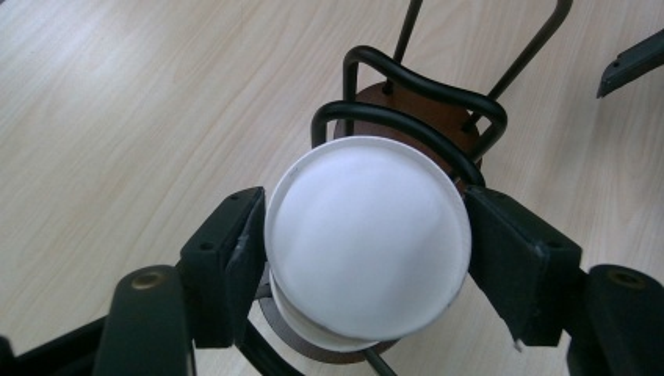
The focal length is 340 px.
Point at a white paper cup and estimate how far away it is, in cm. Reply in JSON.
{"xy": [367, 229], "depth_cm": 8.1}
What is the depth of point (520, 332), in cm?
7.3
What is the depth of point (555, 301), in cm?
6.9
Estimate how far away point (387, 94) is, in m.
0.255
